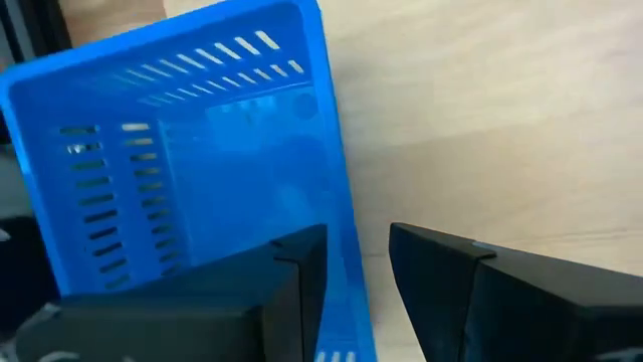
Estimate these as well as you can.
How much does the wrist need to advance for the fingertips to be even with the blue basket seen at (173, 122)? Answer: 2.5 inches
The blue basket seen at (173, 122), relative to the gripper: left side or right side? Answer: left
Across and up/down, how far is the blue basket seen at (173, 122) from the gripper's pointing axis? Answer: left by 3.3 inches / up by 1.2 inches
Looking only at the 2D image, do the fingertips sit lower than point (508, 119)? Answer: yes
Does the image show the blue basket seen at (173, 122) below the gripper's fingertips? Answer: no
